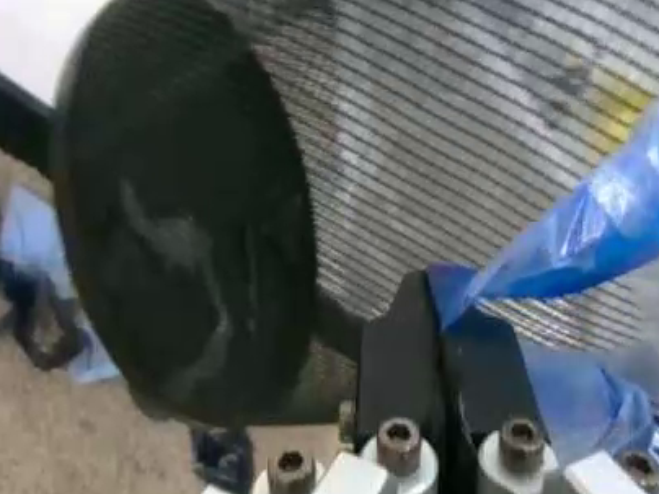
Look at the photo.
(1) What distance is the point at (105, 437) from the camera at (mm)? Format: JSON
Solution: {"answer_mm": 410}
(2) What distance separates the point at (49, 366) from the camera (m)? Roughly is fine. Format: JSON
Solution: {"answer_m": 0.41}
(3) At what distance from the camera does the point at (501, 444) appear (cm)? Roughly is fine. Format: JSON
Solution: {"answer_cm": 8}
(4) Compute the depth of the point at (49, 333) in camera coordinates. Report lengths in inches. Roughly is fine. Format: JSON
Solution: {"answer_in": 16}
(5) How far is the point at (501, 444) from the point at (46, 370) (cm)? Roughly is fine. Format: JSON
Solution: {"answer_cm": 40}
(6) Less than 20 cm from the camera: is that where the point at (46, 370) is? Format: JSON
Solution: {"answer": false}
